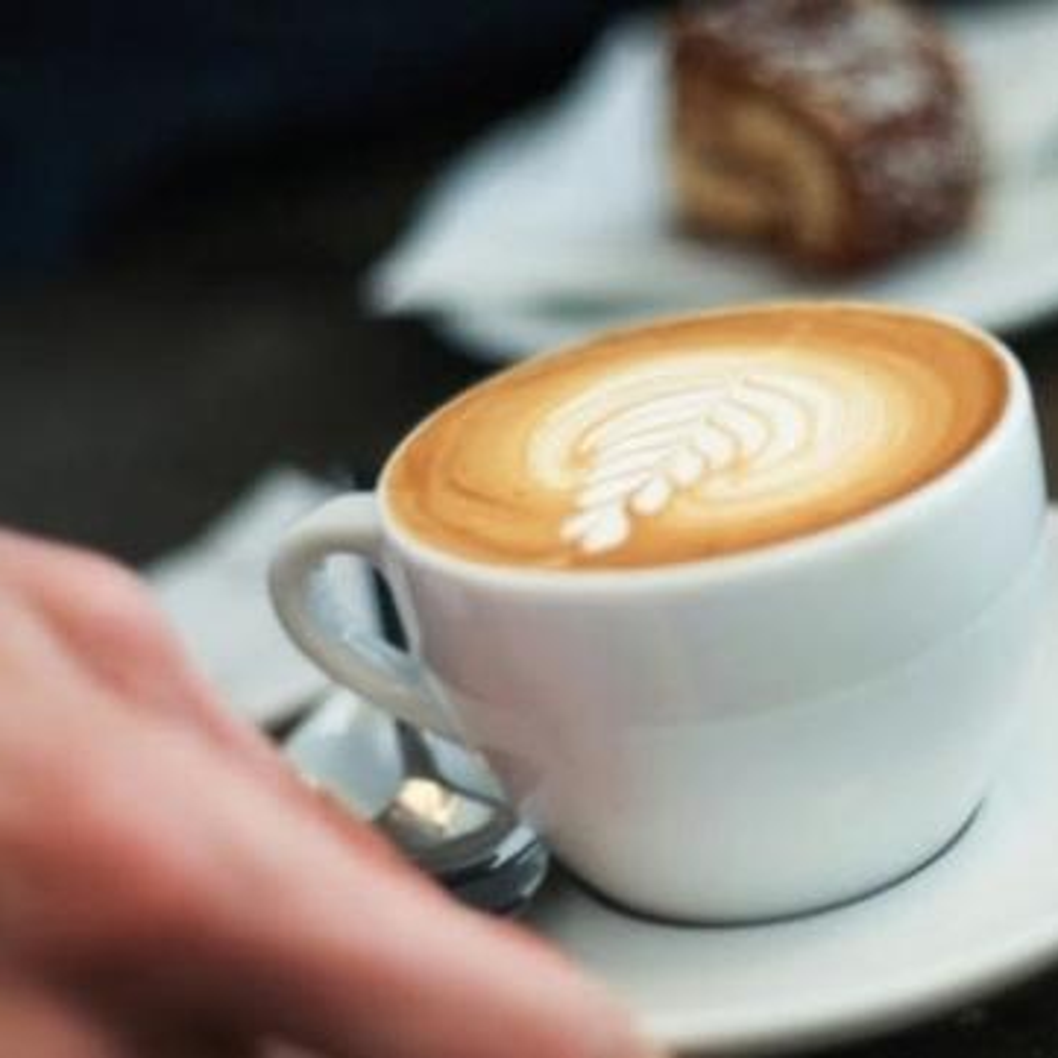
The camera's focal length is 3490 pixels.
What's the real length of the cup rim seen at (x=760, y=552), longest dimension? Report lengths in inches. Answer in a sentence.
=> It comes to about 3.4 inches.
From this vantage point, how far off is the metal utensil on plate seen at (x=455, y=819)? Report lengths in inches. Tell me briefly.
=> Roughly 20.7 inches.
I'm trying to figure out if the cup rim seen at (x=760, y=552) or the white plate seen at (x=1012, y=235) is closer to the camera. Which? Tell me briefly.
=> The cup rim, I think.
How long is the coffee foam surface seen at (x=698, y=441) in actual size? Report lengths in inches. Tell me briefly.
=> About 3.5 inches, I think.
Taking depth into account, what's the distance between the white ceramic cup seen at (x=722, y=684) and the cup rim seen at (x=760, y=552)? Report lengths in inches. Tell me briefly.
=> Roughly 0.7 inches in a straight line.
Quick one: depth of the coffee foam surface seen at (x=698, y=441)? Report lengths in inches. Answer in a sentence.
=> The coffee foam surface seen at (x=698, y=441) sits about 19.6 inches away.
